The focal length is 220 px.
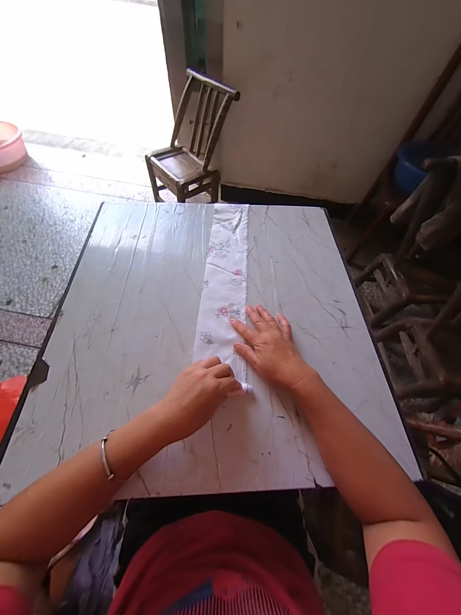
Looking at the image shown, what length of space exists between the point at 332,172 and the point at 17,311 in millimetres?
1921

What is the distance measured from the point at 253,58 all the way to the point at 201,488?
1.61 meters

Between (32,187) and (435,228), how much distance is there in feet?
7.86

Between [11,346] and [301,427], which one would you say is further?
[11,346]

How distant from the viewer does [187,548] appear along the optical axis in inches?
13.16

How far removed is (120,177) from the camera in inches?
64.75

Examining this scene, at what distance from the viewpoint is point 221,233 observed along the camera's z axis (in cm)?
53.5

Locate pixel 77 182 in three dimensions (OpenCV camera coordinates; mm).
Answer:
(-1125, -925, 1605)

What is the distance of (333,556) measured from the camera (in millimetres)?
504

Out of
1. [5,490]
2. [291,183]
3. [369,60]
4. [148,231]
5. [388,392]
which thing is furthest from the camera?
[291,183]

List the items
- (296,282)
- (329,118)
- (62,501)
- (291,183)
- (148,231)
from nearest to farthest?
1. (62,501)
2. (296,282)
3. (148,231)
4. (329,118)
5. (291,183)

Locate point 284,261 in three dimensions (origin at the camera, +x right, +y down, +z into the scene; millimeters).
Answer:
(125, -108, 507)

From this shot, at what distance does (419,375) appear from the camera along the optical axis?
0.77 meters

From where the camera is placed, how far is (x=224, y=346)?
39.7 cm

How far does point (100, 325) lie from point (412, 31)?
1.59m

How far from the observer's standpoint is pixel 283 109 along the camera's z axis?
1.19 m

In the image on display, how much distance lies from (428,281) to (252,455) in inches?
39.62

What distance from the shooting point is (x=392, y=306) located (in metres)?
0.90

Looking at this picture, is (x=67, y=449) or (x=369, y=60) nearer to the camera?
(x=67, y=449)

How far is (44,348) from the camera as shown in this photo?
0.38 m

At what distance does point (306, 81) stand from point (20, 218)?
1.84 meters

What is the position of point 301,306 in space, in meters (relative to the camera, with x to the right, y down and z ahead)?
(0.146, -0.001, 0.446)

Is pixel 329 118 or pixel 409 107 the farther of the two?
pixel 329 118
